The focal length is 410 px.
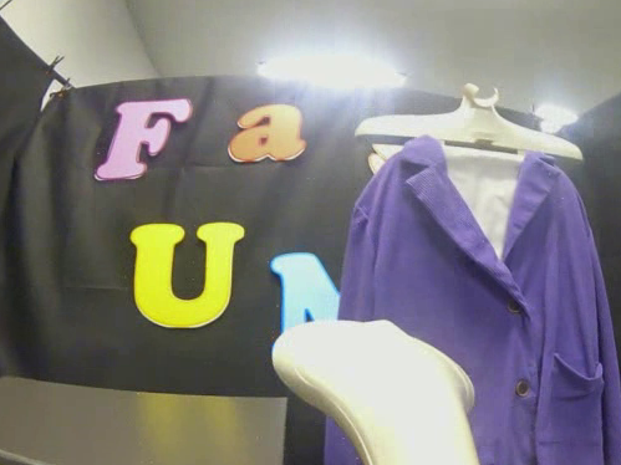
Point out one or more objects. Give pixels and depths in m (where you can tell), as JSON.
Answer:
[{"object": "grey desk", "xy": [136, 448], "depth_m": 0.351}, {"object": "white shirt", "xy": [490, 192], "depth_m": 0.549}, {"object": "purple jacket", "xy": [498, 335], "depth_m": 0.459}, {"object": "pale hanger", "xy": [474, 126]}, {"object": "white garment steamer", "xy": [411, 434], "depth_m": 0.113}]

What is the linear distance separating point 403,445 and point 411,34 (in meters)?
2.911

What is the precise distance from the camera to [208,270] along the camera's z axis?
1.059 metres

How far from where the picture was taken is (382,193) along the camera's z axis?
1.800 ft

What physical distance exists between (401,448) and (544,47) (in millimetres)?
3088

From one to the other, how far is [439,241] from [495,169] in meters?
0.168

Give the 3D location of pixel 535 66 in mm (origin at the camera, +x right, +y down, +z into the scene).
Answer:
(1497, -1531, 2501)

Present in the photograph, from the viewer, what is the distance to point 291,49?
2707mm

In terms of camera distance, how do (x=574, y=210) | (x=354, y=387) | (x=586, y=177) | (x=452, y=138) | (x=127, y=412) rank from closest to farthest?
(x=354, y=387) < (x=127, y=412) < (x=574, y=210) < (x=452, y=138) < (x=586, y=177)

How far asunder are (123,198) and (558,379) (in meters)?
1.145

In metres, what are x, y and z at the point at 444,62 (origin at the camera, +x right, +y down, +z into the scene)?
(0.858, -1.500, 2.711)

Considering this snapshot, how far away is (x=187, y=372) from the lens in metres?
0.963

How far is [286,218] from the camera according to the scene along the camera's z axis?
44.31 inches

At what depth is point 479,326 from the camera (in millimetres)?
472

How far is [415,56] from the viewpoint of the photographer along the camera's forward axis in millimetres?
2694

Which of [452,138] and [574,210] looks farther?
[452,138]

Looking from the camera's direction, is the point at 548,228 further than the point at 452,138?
No

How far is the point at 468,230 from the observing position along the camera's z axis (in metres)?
0.500
